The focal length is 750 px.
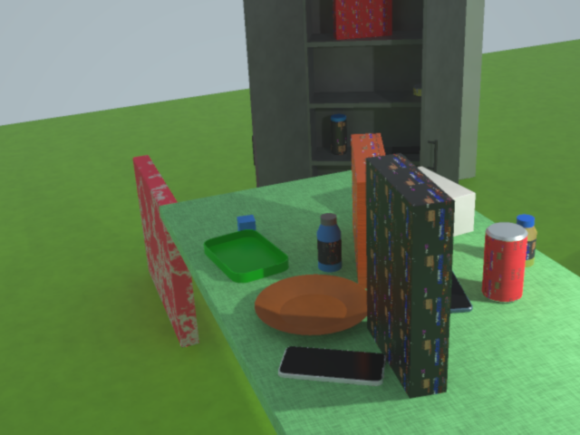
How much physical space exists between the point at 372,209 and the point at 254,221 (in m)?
0.478

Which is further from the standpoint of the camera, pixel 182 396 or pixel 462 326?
pixel 182 396

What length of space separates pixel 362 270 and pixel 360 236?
65 millimetres

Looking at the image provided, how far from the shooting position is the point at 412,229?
0.948 metres

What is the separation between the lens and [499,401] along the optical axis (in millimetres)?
1041

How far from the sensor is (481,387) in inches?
42.19

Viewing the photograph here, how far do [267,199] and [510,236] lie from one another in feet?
2.131

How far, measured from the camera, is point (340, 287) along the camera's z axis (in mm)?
1320

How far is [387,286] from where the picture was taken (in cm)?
108.4

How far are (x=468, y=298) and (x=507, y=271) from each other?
0.081m

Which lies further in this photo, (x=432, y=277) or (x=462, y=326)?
(x=462, y=326)

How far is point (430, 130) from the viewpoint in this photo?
2619 mm

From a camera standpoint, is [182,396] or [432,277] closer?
[432,277]

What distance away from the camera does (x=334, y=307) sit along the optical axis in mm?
1277

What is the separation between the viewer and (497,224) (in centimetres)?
127.0

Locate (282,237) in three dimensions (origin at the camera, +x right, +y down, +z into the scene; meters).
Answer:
(-0.016, 0.042, 1.543)

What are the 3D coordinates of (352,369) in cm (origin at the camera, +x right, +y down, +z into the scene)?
(9.2, 22.3, 110.9)

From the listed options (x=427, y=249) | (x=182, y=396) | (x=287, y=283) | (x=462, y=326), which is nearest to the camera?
(x=427, y=249)

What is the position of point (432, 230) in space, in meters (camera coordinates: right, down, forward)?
(0.179, 0.017, 0.954)

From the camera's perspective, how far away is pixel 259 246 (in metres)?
1.507

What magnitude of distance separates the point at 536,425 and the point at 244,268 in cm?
61.5

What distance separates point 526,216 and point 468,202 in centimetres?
14.6

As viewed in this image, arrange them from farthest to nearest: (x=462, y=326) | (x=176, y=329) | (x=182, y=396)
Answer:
(x=176, y=329) > (x=182, y=396) > (x=462, y=326)
